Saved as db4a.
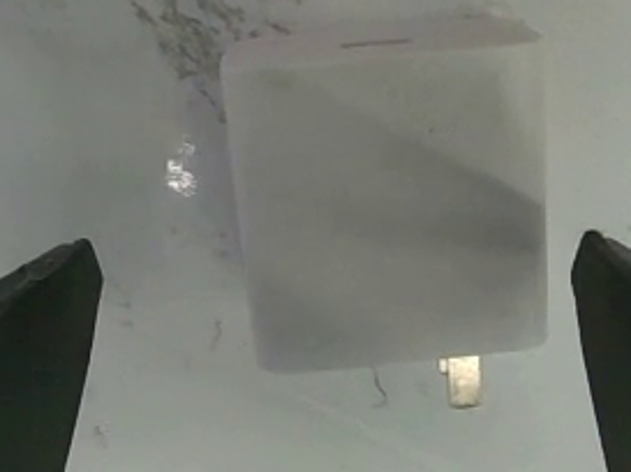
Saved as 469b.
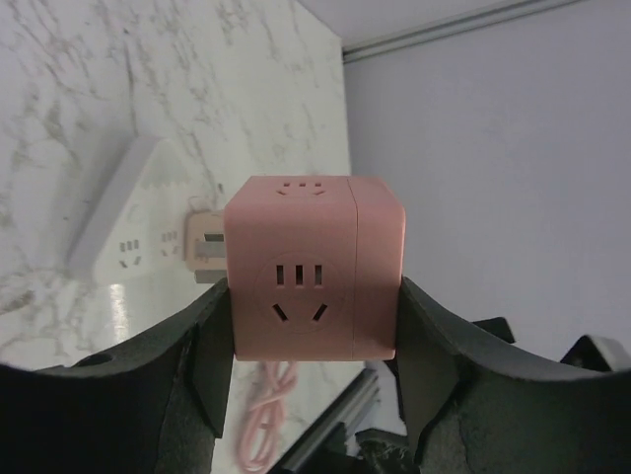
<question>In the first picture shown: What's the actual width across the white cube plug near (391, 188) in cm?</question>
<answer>5.2 cm</answer>
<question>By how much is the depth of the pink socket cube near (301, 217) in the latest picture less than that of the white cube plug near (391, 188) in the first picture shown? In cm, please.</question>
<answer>3.0 cm</answer>
